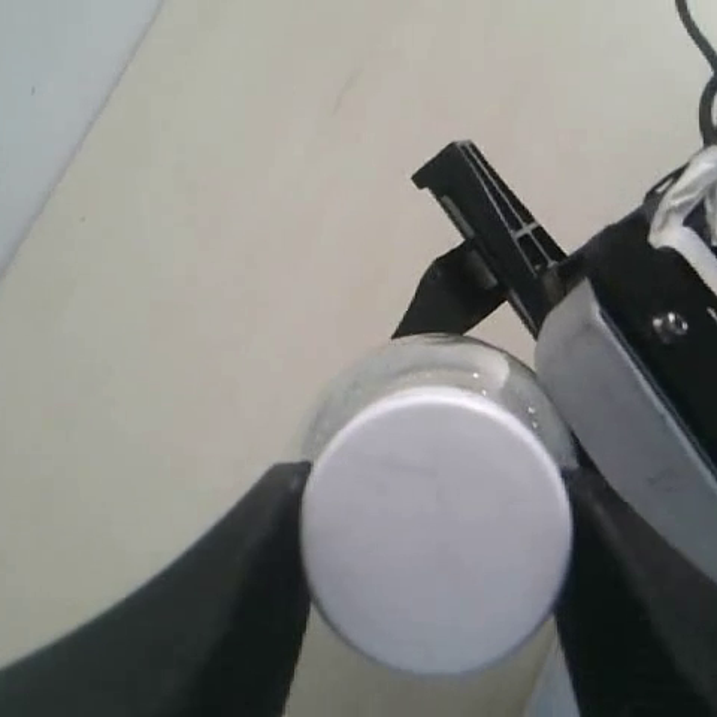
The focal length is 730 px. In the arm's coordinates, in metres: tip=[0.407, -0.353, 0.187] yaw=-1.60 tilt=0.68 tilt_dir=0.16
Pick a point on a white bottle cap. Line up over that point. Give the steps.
White bottle cap: pixel (436, 528)
Where the gripper would land: (506, 543)
Gap right in the picture ≈ 0.003 m
Gap up in the picture ≈ -0.002 m
Picture right, in the arm's axes = (cos(yaw), sin(yaw)) = (cos(-1.60), sin(-1.60)) = (-0.029, -1.000)
Picture up, in the arm's axes = (-sin(yaw), cos(yaw)) = (1.000, -0.029)
Move = gap right * picture right + gap up * picture up = 0.003 * (-0.029, -1.000) + (-0.002) * (1.000, -0.029) = (-0.002, -0.003) m
Target = tip + move = (0.407, -0.353) + (-0.002, -0.003) = (0.405, -0.356) m
Length of the move = sqrt((-0.002)^2 + (-0.003)^2) = 0.004 m
Already lined up (within 0.02 m)? 0.004 < 0.02, so yes
